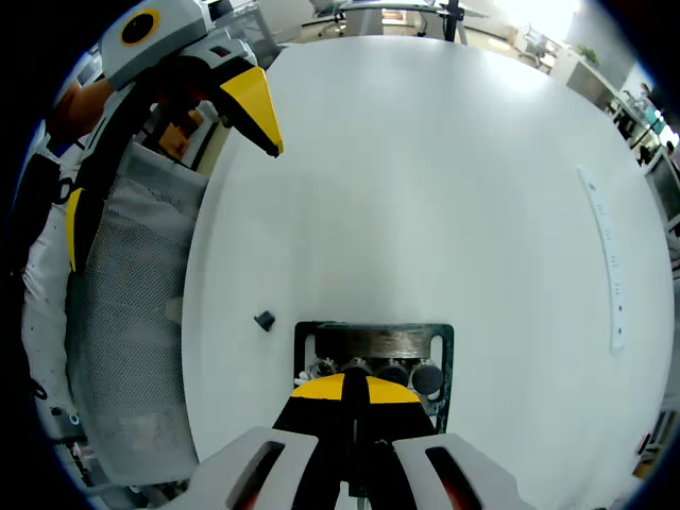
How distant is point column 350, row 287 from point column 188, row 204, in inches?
10.1 in

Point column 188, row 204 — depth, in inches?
9.7 in

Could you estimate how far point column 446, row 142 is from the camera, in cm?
22.6 cm

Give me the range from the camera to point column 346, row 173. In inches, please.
9.0 in

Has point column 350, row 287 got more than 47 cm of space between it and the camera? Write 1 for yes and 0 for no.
0

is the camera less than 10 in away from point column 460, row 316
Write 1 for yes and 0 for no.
1

